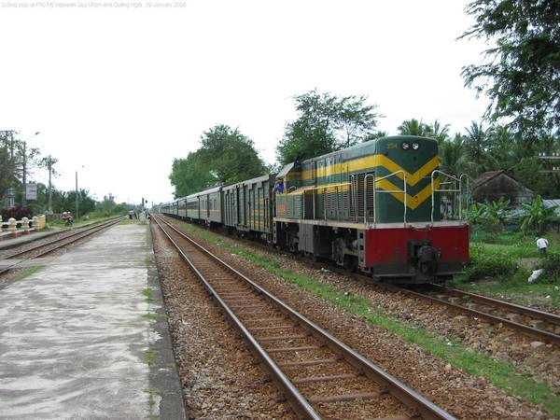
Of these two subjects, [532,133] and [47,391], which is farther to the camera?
[532,133]

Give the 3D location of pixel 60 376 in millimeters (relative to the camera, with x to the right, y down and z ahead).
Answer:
(-2214, 1678, 5270)

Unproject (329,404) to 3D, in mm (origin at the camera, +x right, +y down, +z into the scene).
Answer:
(448, 1779, 4781)

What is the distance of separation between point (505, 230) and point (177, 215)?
48.4 meters

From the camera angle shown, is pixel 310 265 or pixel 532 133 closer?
pixel 532 133

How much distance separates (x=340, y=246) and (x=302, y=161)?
466 centimetres

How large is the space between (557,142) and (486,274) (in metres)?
3.31

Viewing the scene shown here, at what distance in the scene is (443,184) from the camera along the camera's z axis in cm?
1191

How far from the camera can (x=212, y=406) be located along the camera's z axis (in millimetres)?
4781

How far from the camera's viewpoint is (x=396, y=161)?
36.6 ft

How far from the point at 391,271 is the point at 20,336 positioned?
6.69 meters

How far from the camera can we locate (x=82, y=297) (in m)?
10.0

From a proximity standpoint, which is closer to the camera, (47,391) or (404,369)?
(47,391)

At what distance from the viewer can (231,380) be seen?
5559mm

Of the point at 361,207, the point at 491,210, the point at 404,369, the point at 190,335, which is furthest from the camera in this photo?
the point at 491,210

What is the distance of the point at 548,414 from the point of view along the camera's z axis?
178 inches

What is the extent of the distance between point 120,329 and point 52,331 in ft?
2.99

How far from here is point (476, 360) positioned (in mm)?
6172

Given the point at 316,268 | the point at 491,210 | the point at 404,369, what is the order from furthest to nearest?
1. the point at 491,210
2. the point at 316,268
3. the point at 404,369

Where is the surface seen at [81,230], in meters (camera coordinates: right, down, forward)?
(-16.02, 1.62, 42.25)

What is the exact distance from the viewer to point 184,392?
16.5 feet

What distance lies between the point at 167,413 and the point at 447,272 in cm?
769

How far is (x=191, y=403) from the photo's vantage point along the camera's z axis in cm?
480
